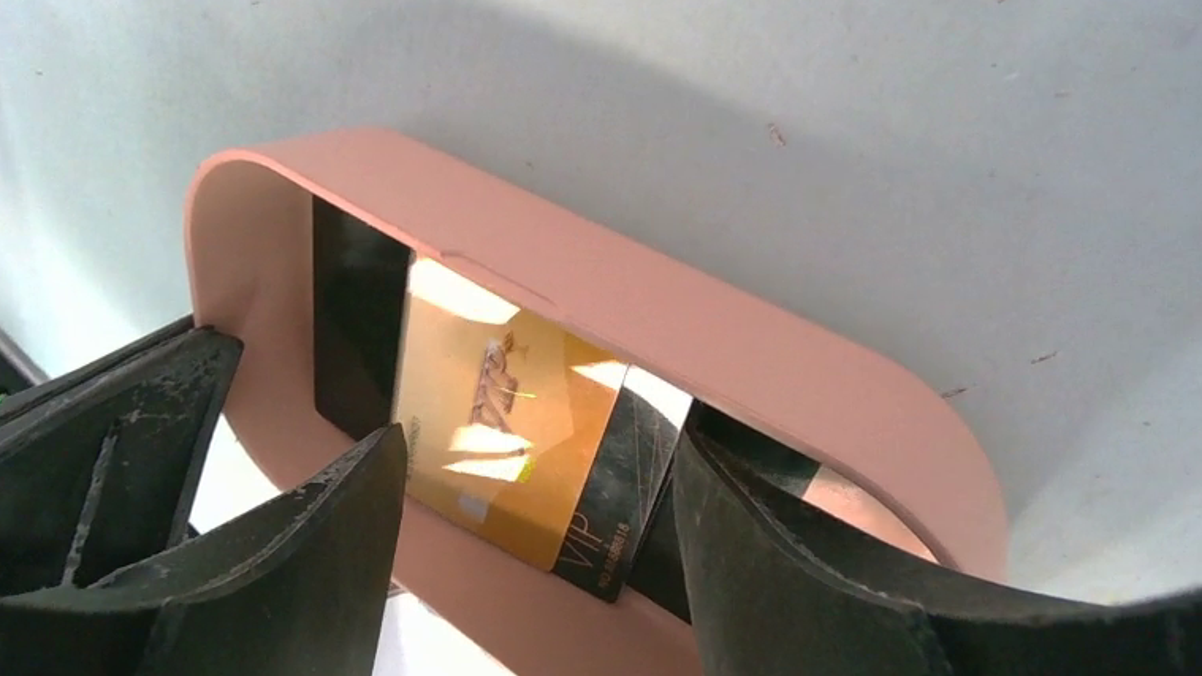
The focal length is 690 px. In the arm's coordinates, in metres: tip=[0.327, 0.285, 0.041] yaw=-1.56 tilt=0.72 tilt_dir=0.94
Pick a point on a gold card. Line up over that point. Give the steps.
Gold card: pixel (505, 436)
Where the gripper would land: (569, 412)
Offset right in the picture ≈ -0.017 m
Offset up in the picture ≈ -0.013 m
Picture right, in the arm's axes = (cos(yaw), sin(yaw)) = (cos(-1.56), sin(-1.56)) = (0.011, -1.000)
Picture up, in the arm's axes = (-sin(yaw), cos(yaw)) = (1.000, 0.011)
Move = offset right × picture right + offset up × picture up = -0.017 × (0.011, -1.000) + (-0.013) × (1.000, 0.011) = (-0.013, 0.017) m
Goal = tip + move = (0.327, 0.285) + (-0.013, 0.017) = (0.314, 0.302) m
Distance to move = √((-0.013)² + 0.017²) = 0.021 m
Lined up to begin with (within 0.02 m)? 0.021 ≥ 0.02, so no
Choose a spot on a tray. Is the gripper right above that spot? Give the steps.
Tray: pixel (578, 292)
Where the gripper would land: (569, 412)
Offset right in the picture ≈ 0.014 m
Offset up in the picture ≈ 0.040 m
Picture right, in the arm's axes = (cos(yaw), sin(yaw)) = (cos(-1.56), sin(-1.56)) = (0.011, -1.000)
Picture up, in the arm's axes = (-sin(yaw), cos(yaw)) = (1.000, 0.011)
Move = offset right × picture right + offset up × picture up = 0.014 × (0.011, -1.000) + 0.040 × (1.000, 0.011) = (0.040, -0.014) m
Goal = tip + move = (0.327, 0.285) + (0.040, -0.014) = (0.367, 0.271) m
Distance to move = √(0.040² + (-0.014)²) = 0.042 m
Lined up (within 0.02 m)? 0.042 ≥ 0.02, so no
